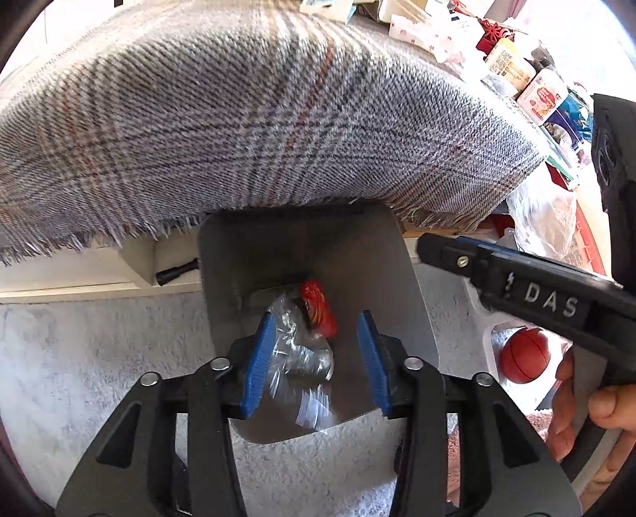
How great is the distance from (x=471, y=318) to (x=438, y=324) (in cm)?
12.1

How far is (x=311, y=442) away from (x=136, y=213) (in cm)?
40.8

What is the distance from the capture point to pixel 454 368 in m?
0.45

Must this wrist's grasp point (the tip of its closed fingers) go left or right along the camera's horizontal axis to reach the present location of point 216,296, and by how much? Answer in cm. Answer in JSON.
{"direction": "left", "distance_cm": 7.7}

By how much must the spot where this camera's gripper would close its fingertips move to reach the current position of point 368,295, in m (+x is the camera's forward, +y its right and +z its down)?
(0.077, 0.043, -0.001)

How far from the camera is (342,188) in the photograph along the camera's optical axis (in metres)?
0.19

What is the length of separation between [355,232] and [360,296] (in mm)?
59

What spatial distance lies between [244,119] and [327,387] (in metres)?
0.19

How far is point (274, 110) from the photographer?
99mm

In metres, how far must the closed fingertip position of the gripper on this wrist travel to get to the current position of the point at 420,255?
0.07

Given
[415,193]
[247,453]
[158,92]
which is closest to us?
[158,92]

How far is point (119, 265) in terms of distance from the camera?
0.23 m

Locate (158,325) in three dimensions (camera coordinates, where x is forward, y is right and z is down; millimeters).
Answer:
(333, -269, 116)

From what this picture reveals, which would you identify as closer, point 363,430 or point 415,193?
point 415,193

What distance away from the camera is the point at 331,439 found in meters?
0.34

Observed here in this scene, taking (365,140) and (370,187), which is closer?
(365,140)

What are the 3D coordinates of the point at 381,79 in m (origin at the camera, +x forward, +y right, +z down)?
(0.092, 0.030, -0.084)

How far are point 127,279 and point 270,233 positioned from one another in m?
0.26

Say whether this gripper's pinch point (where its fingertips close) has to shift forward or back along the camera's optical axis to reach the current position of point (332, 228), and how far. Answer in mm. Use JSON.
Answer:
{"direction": "forward", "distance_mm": 86}

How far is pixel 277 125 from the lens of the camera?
109mm

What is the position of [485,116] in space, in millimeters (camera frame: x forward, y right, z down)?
(117, 114, -95)

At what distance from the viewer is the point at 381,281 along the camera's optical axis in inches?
8.48

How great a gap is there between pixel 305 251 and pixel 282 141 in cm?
10.5

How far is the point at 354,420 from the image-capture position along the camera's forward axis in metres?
0.36

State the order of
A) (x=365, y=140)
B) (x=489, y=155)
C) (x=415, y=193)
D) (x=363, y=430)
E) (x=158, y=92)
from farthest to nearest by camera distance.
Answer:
1. (x=363, y=430)
2. (x=415, y=193)
3. (x=489, y=155)
4. (x=365, y=140)
5. (x=158, y=92)

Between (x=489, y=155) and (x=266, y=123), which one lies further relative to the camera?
(x=489, y=155)

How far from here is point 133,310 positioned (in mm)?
327
